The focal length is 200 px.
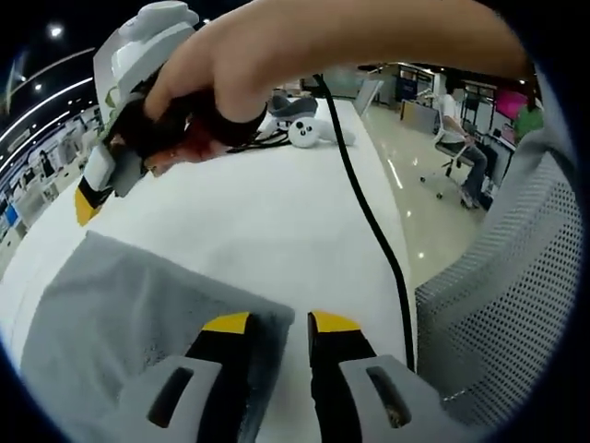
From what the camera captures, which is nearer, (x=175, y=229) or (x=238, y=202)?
(x=175, y=229)

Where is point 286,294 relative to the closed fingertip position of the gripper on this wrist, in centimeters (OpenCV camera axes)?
(0.1, 0.2, 1.7)

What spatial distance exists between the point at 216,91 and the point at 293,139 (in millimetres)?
305

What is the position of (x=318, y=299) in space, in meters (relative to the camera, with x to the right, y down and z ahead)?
(0.022, 0.056, 0.137)

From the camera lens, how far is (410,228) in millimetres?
1552

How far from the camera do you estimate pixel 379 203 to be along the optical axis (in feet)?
0.741

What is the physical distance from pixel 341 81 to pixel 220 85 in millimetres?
6379

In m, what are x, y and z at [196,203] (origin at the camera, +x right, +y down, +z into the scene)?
(-0.121, -0.028, 0.237)

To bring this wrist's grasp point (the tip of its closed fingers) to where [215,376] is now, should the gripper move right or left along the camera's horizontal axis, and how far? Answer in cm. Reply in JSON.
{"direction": "left", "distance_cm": 2.4}

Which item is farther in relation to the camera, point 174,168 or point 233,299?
point 174,168

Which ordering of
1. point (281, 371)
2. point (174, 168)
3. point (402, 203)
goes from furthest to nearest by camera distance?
point (402, 203) → point (174, 168) → point (281, 371)

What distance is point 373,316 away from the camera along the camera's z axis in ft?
0.403

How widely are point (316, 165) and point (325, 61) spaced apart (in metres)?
0.241

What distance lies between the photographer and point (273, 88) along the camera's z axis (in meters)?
0.081

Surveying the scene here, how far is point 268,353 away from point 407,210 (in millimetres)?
2042

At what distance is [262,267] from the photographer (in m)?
0.161

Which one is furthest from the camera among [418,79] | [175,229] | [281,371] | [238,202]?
[418,79]

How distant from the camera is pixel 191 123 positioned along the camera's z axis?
116mm

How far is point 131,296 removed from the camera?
13.0 cm

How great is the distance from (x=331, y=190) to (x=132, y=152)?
223 mm

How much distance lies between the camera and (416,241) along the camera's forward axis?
143.5cm

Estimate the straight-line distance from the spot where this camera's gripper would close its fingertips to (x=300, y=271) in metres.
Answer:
0.037

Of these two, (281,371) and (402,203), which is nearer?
(281,371)

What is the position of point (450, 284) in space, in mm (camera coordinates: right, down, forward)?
(123, 46, 106)

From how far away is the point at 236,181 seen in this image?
27.4 centimetres

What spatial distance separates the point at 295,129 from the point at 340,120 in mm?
333

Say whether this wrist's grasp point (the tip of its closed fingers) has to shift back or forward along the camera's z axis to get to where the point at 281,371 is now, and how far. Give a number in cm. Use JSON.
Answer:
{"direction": "back", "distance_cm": 2.7}
